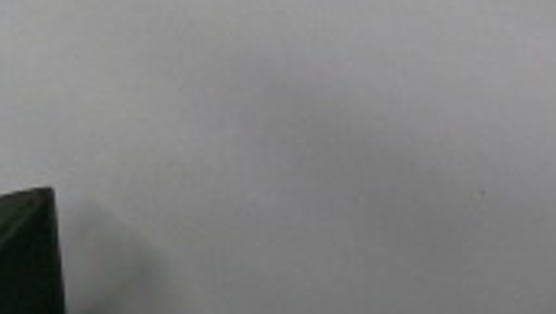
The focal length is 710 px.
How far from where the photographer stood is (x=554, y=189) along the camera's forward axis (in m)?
0.126

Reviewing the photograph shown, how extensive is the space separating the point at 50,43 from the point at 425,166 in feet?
0.255

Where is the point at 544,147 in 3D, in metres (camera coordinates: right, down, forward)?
(0.050, -0.002, 0.130)

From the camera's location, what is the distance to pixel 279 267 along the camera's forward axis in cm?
12.3

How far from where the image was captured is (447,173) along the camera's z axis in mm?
129

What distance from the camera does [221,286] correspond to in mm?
122

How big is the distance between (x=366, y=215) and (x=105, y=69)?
59mm

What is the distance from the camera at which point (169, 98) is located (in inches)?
5.38

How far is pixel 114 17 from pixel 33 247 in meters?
0.070

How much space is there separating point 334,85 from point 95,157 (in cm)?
4.7

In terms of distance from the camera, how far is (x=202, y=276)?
12.3cm

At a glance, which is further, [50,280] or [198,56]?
[198,56]

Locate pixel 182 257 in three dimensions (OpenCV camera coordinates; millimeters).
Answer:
(-17, 18, 125)

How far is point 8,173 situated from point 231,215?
4.3 centimetres

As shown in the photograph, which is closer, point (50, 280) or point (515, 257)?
point (50, 280)

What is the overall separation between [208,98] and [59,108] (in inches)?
1.12

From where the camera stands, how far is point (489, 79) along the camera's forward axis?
0.137m

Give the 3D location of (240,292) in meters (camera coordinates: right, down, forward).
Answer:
(-0.006, 0.023, 0.121)

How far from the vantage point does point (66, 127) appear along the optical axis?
13.6 cm

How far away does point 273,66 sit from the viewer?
0.451ft
